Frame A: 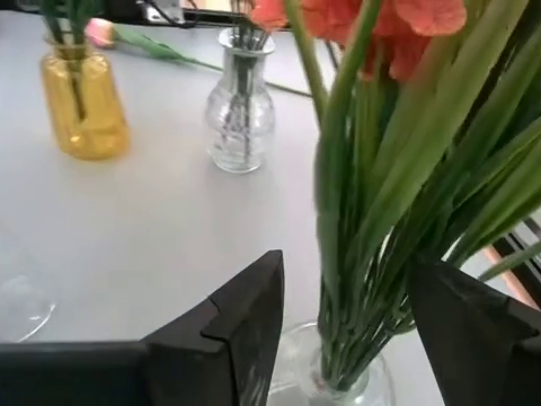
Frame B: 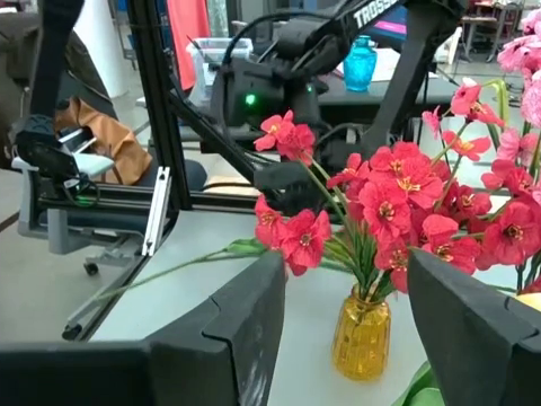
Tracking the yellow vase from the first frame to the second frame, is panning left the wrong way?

yes

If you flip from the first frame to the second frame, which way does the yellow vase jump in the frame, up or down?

down

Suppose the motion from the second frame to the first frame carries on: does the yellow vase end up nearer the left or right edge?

left

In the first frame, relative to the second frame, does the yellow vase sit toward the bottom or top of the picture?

top

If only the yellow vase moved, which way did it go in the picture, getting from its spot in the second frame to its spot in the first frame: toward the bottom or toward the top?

toward the top

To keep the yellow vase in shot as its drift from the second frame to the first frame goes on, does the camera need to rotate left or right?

left

